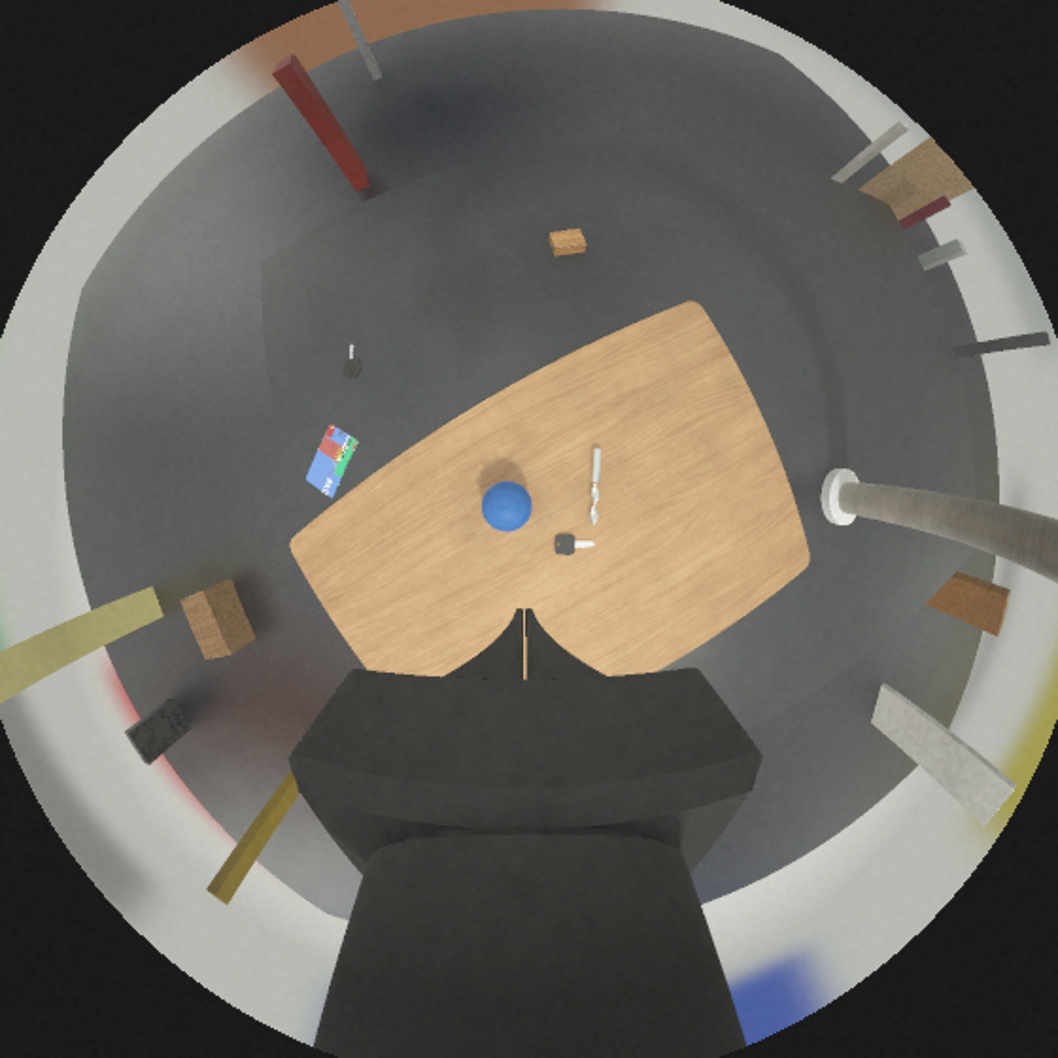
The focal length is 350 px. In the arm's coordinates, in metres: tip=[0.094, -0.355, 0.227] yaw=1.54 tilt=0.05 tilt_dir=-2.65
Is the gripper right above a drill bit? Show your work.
Drill bit: at (596, 488)
Spot straight below the gripper: (529, 528)
Gap right in the picture ≈ 0.078 m
Gap up in the picture ≈ 0.049 m
Picture right, in the arm's axes = (cos(yaw), sin(yaw)) = (cos(1.54), sin(1.54)) = (0.031, 1.000)
Picture up, in the arm's axes = (-sin(yaw), cos(yaw)) = (-1.000, 0.031)
Move = gap right × picture right + gap up × picture up = 0.078 × (0.031, 1.000) + 0.049 × (-1.000, 0.031) = (-0.047, 0.080) m
Goal = tip + move = (0.094, -0.355) + (-0.047, 0.080) = (0.047, -0.275) m
Distance to move = √((-0.047)² + 0.080²) = 0.093 m
Lined up (within 0.02 m)? 0.093 ≥ 0.02, so no
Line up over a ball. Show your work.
Ball: at (507, 507)
Spot straight below the gripper: (529, 528)
Gap right in the picture ≈ -0.023 m
Gap up in the picture ≈ 0.031 m
Picture right, in the arm's axes = (cos(yaw), sin(yaw)) = (cos(1.54), sin(1.54)) = (0.031, 1.000)
Picture up, in the arm's axes = (-sin(yaw), cos(yaw)) = (-1.000, 0.031)
Move = gap right × picture right + gap up × picture up = -0.023 × (0.031, 1.000) + 0.031 × (-1.000, 0.031) = (-0.032, -0.022) m
Goal = tip + move = (0.094, -0.355) + (-0.032, -0.022) = (0.062, -0.377) m
Distance to move = √((-0.032)² + (-0.022)²) = 0.039 m
Lined up before moving (within 0.02 m)? 0.039 ≥ 0.02, so no
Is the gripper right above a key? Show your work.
Key: at (569, 545)
Spot straight below the gripper: (529, 528)
Gap right in the picture ≈ 0.048 m
Gap up in the picture ≈ -0.020 m
Picture right, in the arm's axes = (cos(yaw), sin(yaw)) = (cos(1.54), sin(1.54)) = (0.031, 1.000)
Picture up, in the arm's axes = (-sin(yaw), cos(yaw)) = (-1.000, 0.031)
Move = gap right × picture right + gap up × picture up = 0.048 × (0.031, 1.000) + (-0.020) × (-1.000, 0.031) = (0.021, 0.047) m
Goal = tip + move = (0.094, -0.355) + (0.021, 0.047) = (0.115, -0.308) m
Distance to move = √(0.021² + 0.047²) = 0.051 m
Lined up (within 0.02 m)? 0.051 ≥ 0.02, so no
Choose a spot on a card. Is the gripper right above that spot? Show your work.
Card: at (331, 460)
Spot straight below the gripper: (529, 528)
Gap right in the picture ≈ -0.265 m
Gap up in the picture ≈ 0.092 m
Picture right, in the arm's axes = (cos(yaw), sin(yaw)) = (cos(1.54), sin(1.54)) = (0.031, 1.000)
Picture up, in the arm's axes = (-sin(yaw), cos(yaw)) = (-1.000, 0.031)
Move = gap right × picture right + gap up × picture up = -0.265 × (0.031, 1.000) + 0.092 × (-1.000, 0.031) = (-0.100, -0.262) m
Goal = tip + move = (0.094, -0.355) + (-0.100, -0.262) = (-0.006, -0.617) m
Distance to move = √((-0.100)² + (-0.262)²) = 0.280 m
Lined up (within 0.02 m)? 0.280 ≥ 0.02, so no
